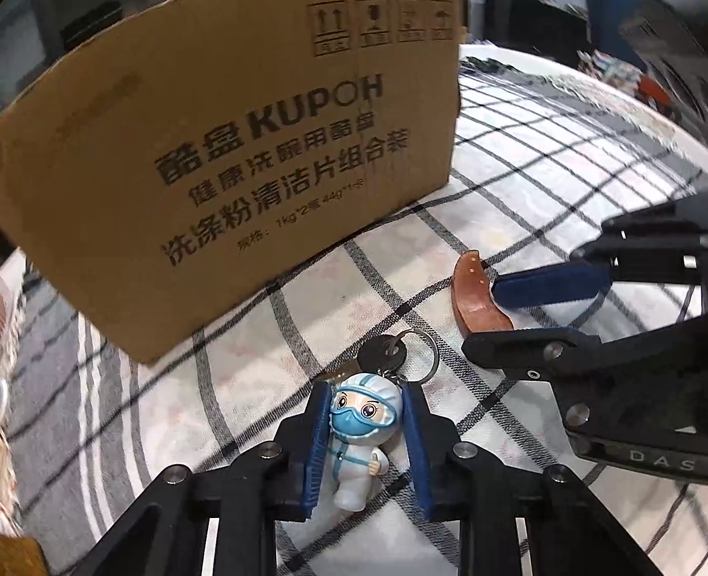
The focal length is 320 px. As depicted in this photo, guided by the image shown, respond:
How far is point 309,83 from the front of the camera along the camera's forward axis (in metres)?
0.11

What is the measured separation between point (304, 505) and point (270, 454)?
0.02 m

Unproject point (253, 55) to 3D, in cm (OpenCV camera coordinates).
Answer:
(-3.7, -8.4, 8.8)

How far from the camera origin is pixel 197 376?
142 millimetres

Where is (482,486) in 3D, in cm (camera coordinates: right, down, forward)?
(3.0, 4.5, 5.9)

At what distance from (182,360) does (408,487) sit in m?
0.13

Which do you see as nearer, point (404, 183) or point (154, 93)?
point (154, 93)

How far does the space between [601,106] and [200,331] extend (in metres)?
0.63

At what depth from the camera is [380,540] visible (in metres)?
0.09

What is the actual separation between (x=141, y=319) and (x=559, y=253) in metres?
0.23

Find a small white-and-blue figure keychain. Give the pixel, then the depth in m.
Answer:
(362, 427), 0.095 m

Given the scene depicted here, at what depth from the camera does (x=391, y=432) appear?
0.10 metres

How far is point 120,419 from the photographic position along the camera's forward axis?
129 millimetres

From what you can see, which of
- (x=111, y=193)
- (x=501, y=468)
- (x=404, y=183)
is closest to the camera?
(x=501, y=468)

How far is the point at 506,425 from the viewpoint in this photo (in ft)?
0.37

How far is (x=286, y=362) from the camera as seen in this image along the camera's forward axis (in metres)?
0.14

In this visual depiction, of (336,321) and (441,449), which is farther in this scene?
(336,321)

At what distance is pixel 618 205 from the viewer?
0.623 feet
